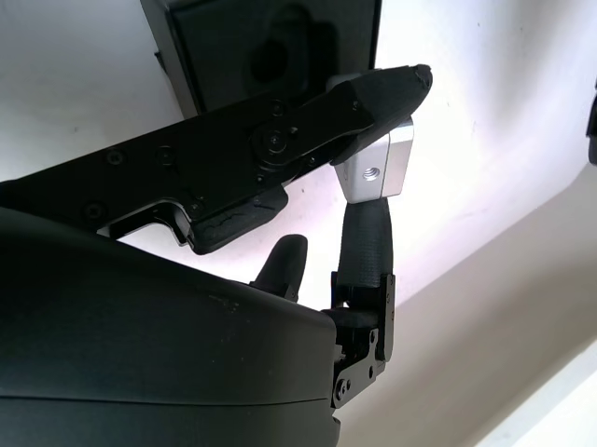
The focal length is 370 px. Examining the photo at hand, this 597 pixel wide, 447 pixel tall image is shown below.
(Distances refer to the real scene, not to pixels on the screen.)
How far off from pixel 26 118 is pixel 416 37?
22.7 cm

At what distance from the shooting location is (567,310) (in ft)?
3.08

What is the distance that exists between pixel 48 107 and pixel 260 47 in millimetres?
93

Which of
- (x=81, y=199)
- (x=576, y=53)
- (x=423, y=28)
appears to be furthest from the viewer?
(x=576, y=53)

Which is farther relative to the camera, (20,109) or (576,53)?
(576,53)

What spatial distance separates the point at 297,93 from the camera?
0.17m

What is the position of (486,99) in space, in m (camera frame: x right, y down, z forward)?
(0.176, -0.122, 0.355)

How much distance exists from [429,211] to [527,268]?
633mm

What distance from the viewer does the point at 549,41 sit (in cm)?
34.2

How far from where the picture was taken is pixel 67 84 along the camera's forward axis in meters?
0.15

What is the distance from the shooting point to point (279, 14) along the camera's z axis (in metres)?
0.14

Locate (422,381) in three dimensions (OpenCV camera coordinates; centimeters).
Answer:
(26.7, 36.2, 84.1)

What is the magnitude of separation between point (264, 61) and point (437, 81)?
19.7 cm

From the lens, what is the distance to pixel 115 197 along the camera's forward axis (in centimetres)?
7.3

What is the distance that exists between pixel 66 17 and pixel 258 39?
0.07 m

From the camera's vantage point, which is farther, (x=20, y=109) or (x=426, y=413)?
(x=426, y=413)

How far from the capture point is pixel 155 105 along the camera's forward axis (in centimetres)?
17.7

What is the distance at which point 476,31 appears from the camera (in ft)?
0.90

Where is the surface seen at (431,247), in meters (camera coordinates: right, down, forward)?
(0.204, 0.037, 0.599)

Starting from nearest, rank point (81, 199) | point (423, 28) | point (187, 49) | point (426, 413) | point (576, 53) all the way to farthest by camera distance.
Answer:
point (81, 199), point (187, 49), point (423, 28), point (576, 53), point (426, 413)

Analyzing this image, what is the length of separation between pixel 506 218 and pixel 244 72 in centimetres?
74.0

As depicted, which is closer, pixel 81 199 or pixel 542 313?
pixel 81 199

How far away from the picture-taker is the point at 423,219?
1.609 ft
